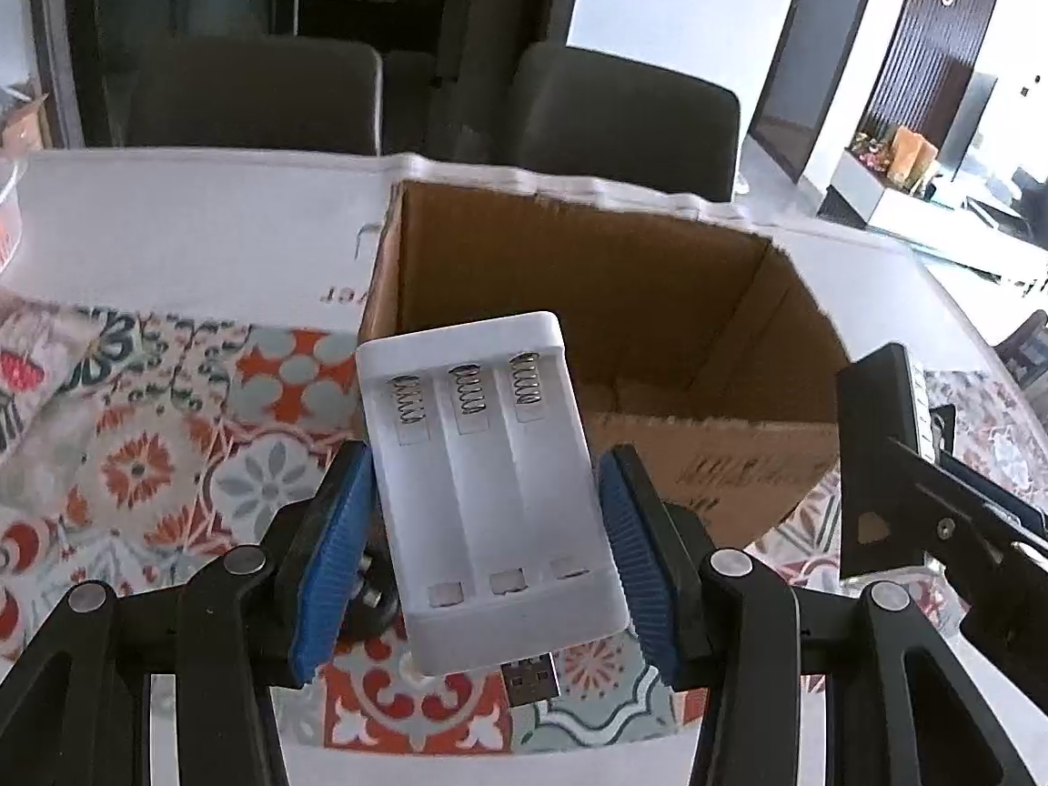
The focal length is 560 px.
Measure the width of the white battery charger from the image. Around 4.7 cm across.
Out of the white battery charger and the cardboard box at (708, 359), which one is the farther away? The cardboard box is more distant.
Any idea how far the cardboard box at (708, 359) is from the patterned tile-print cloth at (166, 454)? That's roughly 38.0 cm.
